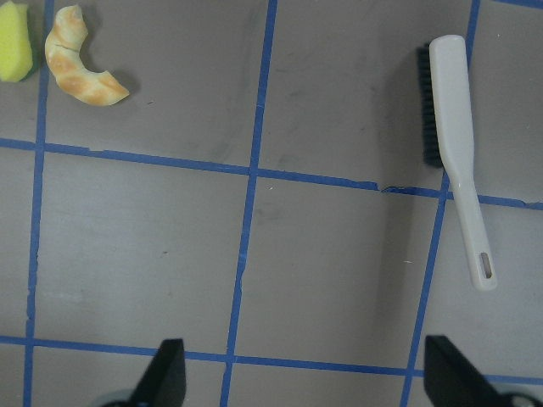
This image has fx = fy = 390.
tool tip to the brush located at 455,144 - 349 millimetres.
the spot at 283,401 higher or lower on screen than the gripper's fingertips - Lower.
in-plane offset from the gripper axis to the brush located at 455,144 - Right 186 millimetres, up 98 millimetres.
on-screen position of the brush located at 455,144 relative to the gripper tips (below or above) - Above.
